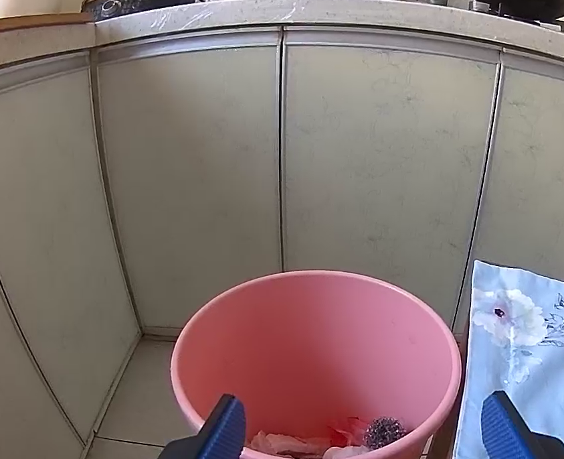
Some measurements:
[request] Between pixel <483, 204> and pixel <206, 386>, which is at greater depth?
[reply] pixel <483, 204>
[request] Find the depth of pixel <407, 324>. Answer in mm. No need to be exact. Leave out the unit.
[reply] 355
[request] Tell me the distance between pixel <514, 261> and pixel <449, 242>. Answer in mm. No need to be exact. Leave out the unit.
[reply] 165
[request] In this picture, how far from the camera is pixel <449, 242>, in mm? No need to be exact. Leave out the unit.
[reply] 806
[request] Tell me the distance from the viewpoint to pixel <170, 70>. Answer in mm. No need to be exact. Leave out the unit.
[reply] 721
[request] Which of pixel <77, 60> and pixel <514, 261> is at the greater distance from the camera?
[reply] pixel <514, 261>
